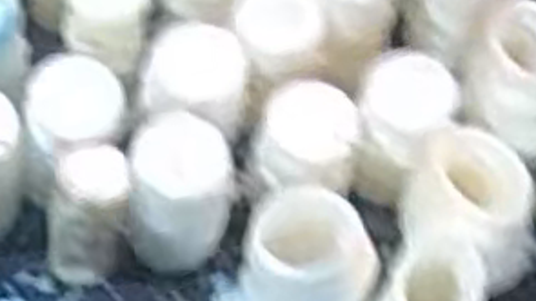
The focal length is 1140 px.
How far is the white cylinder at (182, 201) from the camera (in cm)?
72.5
